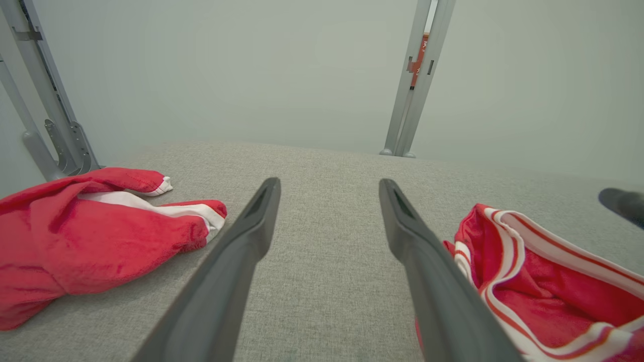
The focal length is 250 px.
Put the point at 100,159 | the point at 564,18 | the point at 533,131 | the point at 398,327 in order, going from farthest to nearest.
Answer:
the point at 100,159, the point at 533,131, the point at 564,18, the point at 398,327

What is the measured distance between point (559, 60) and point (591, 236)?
1.736ft

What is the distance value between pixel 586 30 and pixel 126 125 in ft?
4.177

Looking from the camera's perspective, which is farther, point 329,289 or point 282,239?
point 282,239

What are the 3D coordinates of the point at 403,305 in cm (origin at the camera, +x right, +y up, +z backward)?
(6.6, -10.8, -19.6)

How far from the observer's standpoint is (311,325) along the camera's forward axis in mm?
181

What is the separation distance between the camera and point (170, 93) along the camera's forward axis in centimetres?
69.2

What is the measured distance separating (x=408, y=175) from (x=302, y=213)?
186 millimetres

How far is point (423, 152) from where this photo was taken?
73.6 cm

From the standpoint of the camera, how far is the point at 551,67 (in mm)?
589

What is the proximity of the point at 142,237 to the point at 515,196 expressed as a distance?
17.67 inches

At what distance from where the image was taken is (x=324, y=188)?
1.054 feet

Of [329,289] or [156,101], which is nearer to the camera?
[329,289]

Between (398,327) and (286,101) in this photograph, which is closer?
(398,327)

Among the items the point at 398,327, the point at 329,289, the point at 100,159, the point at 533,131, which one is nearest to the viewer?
the point at 398,327

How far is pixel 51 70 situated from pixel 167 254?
877 mm

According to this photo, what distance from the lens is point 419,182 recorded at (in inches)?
13.92

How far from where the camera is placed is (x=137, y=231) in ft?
0.643

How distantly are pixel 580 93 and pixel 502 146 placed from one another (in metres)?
0.221

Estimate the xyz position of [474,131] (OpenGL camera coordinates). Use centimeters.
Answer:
(43.4, 11.8, -69.1)

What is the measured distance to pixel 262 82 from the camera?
2.176ft

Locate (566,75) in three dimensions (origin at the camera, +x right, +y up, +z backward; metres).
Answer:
(0.621, 0.248, -0.594)

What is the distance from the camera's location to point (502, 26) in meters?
0.555
